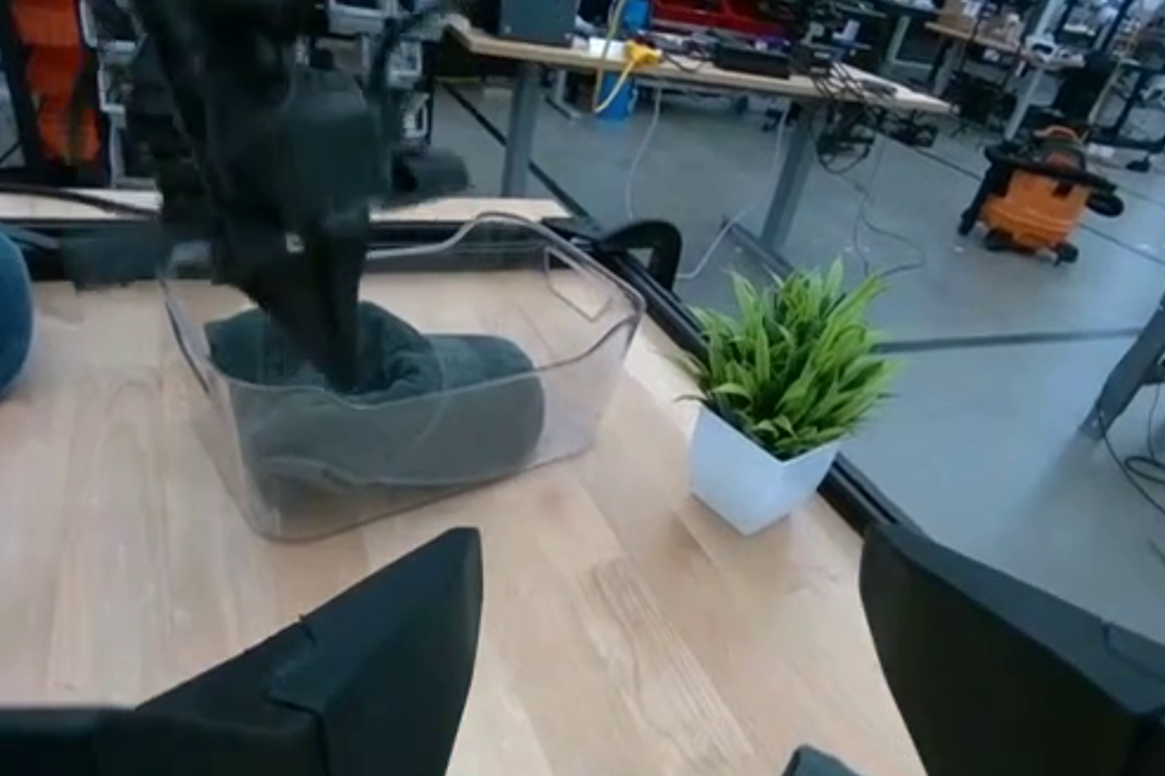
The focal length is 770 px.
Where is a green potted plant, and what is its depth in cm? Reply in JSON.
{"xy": [792, 374], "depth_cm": 42.0}
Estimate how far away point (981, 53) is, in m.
4.781
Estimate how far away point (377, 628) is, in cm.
7.3
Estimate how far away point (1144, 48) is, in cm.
459.9
